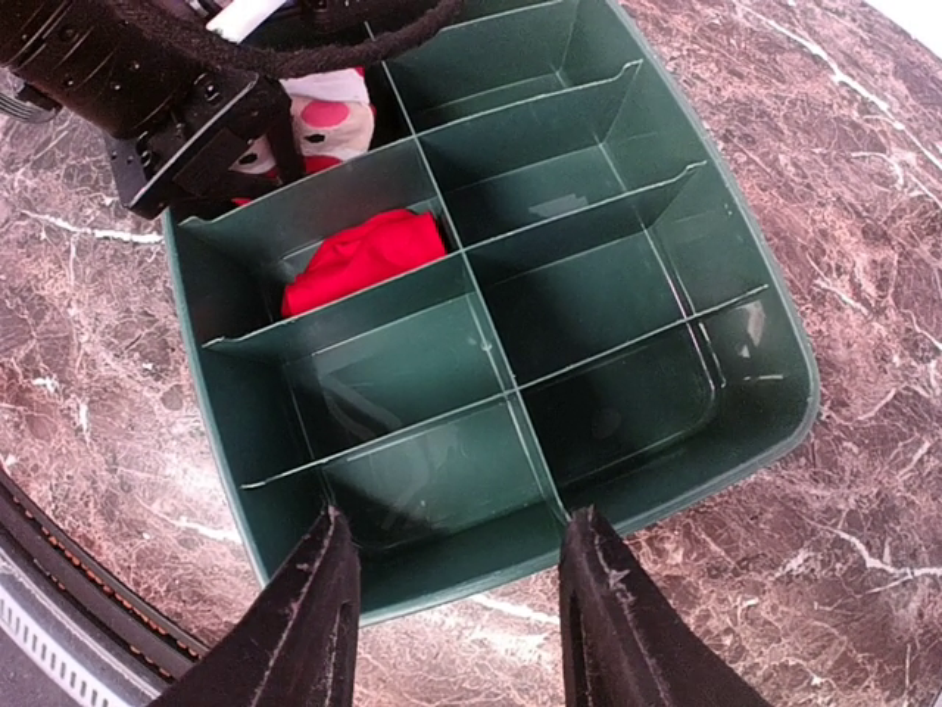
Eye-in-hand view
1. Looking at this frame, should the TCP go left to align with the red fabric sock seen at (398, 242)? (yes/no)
Yes.
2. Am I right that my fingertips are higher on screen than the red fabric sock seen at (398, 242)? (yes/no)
No.
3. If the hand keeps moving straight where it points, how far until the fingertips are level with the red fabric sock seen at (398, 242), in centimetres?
16.9 cm.
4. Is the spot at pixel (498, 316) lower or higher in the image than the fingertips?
Higher.
